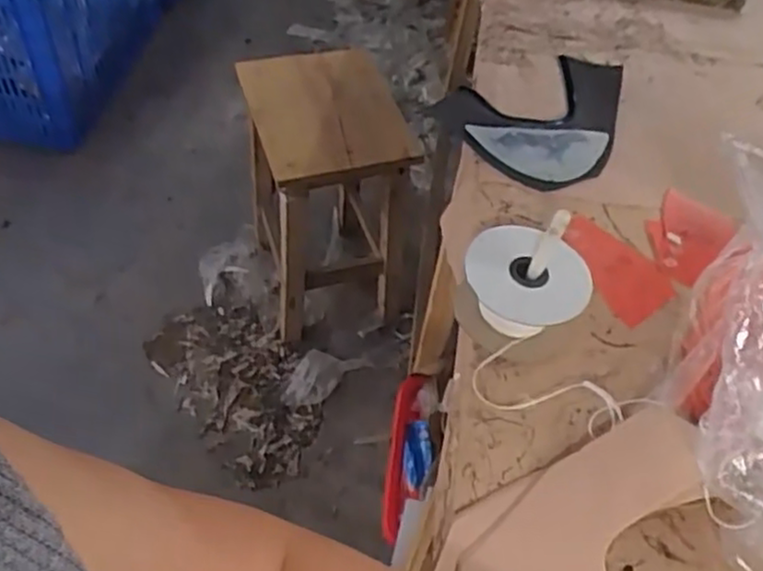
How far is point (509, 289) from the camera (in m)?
0.513
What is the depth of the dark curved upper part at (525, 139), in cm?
72.9
